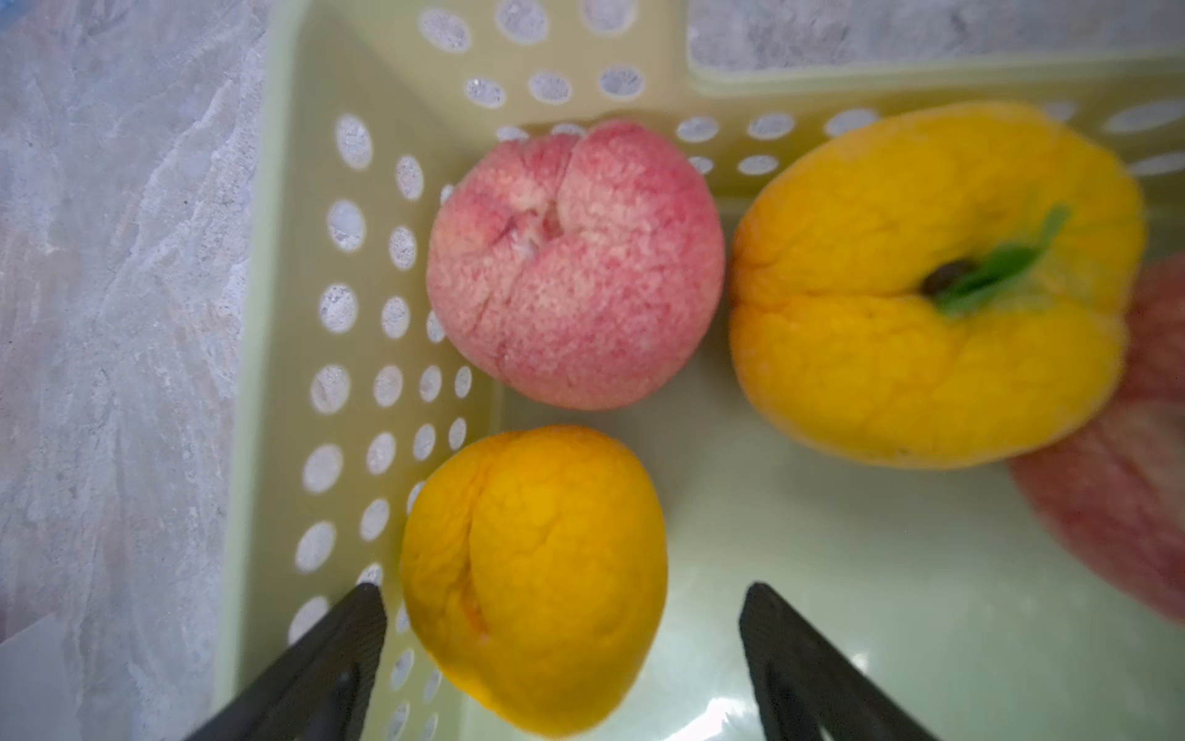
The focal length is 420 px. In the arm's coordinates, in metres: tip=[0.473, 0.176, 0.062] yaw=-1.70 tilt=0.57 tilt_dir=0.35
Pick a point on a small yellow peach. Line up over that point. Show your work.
Small yellow peach: pixel (536, 578)
Spot straight below the gripper: (568, 607)
Offset right in the image ≈ -0.003 m
Offset up in the image ≈ 0.011 m
Image right, in the arm's axes = (cos(yaw), sin(yaw)) = (cos(-1.70), sin(-1.70)) = (-0.129, -0.992)
Image up, in the arm's axes = (-sin(yaw), cos(yaw)) = (0.992, -0.129)
Move = offset right * image right + offset up * image up = -0.003 * (-0.129, -0.992) + 0.011 * (0.992, -0.129) = (0.011, 0.002) m
Goal = tip + move = (0.473, 0.176) + (0.011, 0.002) = (0.484, 0.178) m
Distance to move = sqrt(0.011^2 + 0.002^2) = 0.011 m
Lined up to begin with (within 0.02 m)? 0.011 < 0.02, so yes
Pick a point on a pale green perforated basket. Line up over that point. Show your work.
Pale green perforated basket: pixel (358, 269)
Spot straight below the gripper: (568, 607)
Offset right in the image ≈ -0.039 m
Offset up in the image ≈ 0.070 m
Image right, in the arm's axes = (cos(yaw), sin(yaw)) = (cos(-1.70), sin(-1.70)) = (-0.129, -0.992)
Image up, in the arm's axes = (-sin(yaw), cos(yaw)) = (0.992, -0.129)
Move = offset right * image right + offset up * image up = -0.039 * (-0.129, -0.992) + 0.070 * (0.992, -0.129) = (0.074, 0.030) m
Goal = tip + move = (0.473, 0.176) + (0.074, 0.030) = (0.547, 0.206) m
Distance to move = sqrt(0.074^2 + 0.030^2) = 0.080 m
Lined up to begin with (within 0.02 m)? 0.080 >= 0.02, so no
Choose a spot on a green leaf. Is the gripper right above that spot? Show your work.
Green leaf: pixel (998, 271)
Spot straight below the gripper: (568, 607)
Offset right in the image ≈ 0.072 m
Offset up in the image ≈ 0.064 m
Image right, in the arm's axes = (cos(yaw), sin(yaw)) = (cos(-1.70), sin(-1.70)) = (-0.129, -0.992)
Image up, in the arm's axes = (-sin(yaw), cos(yaw)) = (0.992, -0.129)
Move = offset right * image right + offset up * image up = 0.072 * (-0.129, -0.992) + 0.064 * (0.992, -0.129) = (0.054, -0.080) m
Goal = tip + move = (0.473, 0.176) + (0.054, -0.080) = (0.527, 0.096) m
Distance to move = sqrt(0.054^2 + (-0.080)^2) = 0.097 m
Lined up (within 0.02 m)? 0.097 >= 0.02, so no
